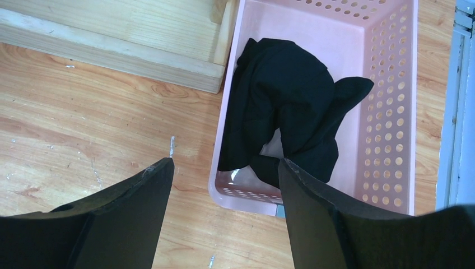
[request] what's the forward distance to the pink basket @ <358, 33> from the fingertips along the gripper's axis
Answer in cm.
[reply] ~26.9 centimetres
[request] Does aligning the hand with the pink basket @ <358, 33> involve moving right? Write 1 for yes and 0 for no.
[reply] 1
